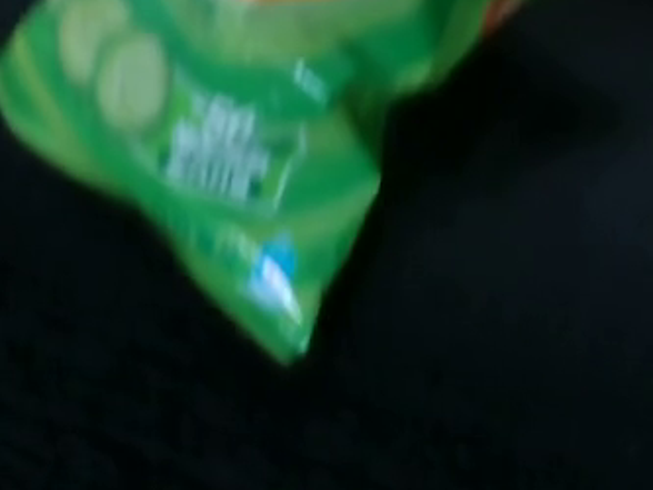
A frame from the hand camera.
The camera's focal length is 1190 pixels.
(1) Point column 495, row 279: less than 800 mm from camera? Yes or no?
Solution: yes
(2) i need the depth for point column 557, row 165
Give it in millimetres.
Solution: 383 mm
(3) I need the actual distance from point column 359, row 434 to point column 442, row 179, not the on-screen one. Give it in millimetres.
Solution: 87 mm
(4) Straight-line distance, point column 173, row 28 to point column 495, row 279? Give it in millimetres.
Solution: 124 mm
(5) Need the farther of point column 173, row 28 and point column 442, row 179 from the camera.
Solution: point column 442, row 179
